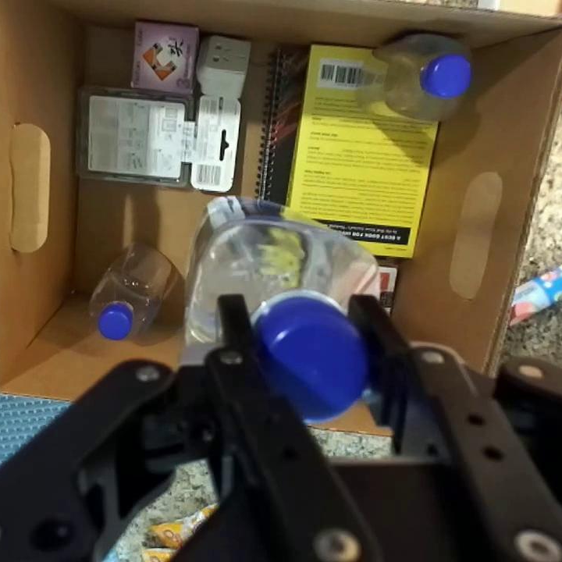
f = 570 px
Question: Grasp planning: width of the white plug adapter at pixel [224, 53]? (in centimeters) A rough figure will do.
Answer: ~5 centimeters

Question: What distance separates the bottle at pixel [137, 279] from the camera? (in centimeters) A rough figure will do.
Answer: ~56 centimeters

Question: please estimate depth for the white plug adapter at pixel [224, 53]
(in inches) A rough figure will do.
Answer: ~23 inches

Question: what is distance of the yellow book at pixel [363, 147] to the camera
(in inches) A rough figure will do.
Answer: ~23 inches

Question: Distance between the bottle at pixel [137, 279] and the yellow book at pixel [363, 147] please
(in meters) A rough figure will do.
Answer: ~0.27 meters

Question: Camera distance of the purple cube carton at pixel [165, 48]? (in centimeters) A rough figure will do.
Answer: ~56 centimeters

